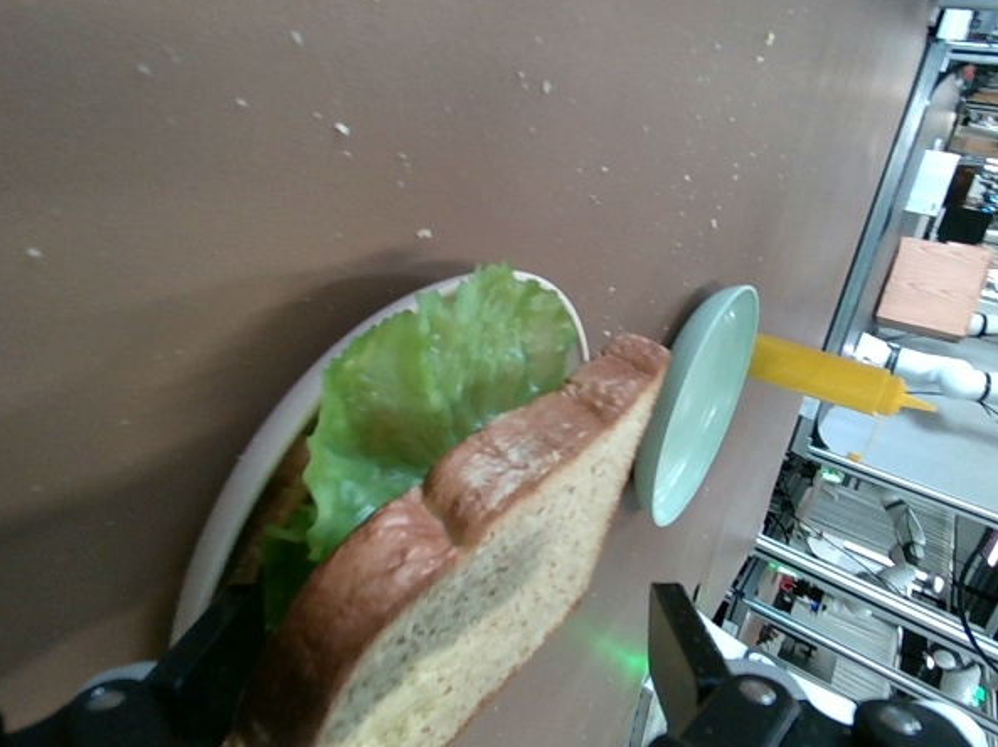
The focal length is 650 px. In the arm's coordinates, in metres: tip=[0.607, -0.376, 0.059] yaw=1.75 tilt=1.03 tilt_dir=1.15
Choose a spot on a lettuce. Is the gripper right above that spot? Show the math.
Lettuce: at (424, 377)
Going straight down, the gripper lands at: (459, 597)
Gap right in the picture ≈ 0.021 m (measured in the arm's xy plane; from this camera angle, the point appears left of the landing spot)
Gap up in the picture ≈ 0.046 m
Picture right, in the arm's axes = (cos(yaw), sin(yaw)) = (cos(1.75), sin(1.75)) = (-0.178, 0.984)
Picture up, in the arm's axes = (-sin(yaw), cos(yaw)) = (-0.984, -0.178)
Move = gap right × picture right + gap up × picture up = 0.021 × (-0.178, 0.984) + 0.046 × (-0.984, -0.178) = (-0.049, 0.012) m
New position = tip + move = (0.607, -0.376) + (-0.049, 0.012) = (0.558, -0.364) m
Length of the move = √((-0.049)² + 0.012²) = 0.050 m
Lined up (within 0.02 m)? 0.050 ≥ 0.02, so no
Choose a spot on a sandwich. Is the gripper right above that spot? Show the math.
Sandwich: at (451, 569)
Going straight down, the gripper lands at: (459, 597)
Gap right in the picture ≈ -0.013 m
Gap up in the picture ≈ 0.034 m
Picture right, in the arm's axes = (cos(yaw), sin(yaw)) = (cos(1.75), sin(1.75)) = (-0.178, 0.984)
Picture up, in the arm's axes = (-sin(yaw), cos(yaw)) = (-0.984, -0.178)
Move = gap right × picture right + gap up × picture up = -0.013 × (-0.178, 0.984) + 0.034 × (-0.984, -0.178) = (-0.031, -0.019) m
New position = tip + move = (0.607, -0.376) + (-0.031, -0.019) = (0.576, -0.395) m
Length of the move = √((-0.031)² + (-0.019)²) = 0.036 m
Lined up (within 0.02 m)? 0.036 ≥ 0.02, so no
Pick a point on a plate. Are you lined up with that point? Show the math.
Plate: at (298, 406)
Going straight down, the gripper lands at: (459, 597)
Gap right in the picture ≈ -0.003 m
Gap up in the picture ≈ 0.042 m
Picture right, in the arm's axes = (cos(yaw), sin(yaw)) = (cos(1.75), sin(1.75)) = (-0.178, 0.984)
Picture up, in the arm's axes = (-sin(yaw), cos(yaw)) = (-0.984, -0.178)
Move = gap right × picture right + gap up × picture up = -0.003 × (-0.178, 0.984) + 0.042 × (-0.984, -0.178) = (-0.041, -0.010) m
New position = tip + move = (0.607, -0.376) + (-0.041, -0.010) = (0.566, -0.386) m
Length of the move = √((-0.041)² + (-0.010)²) = 0.042 m
Lined up (within 0.02 m)? 0.042 ≥ 0.02, so no
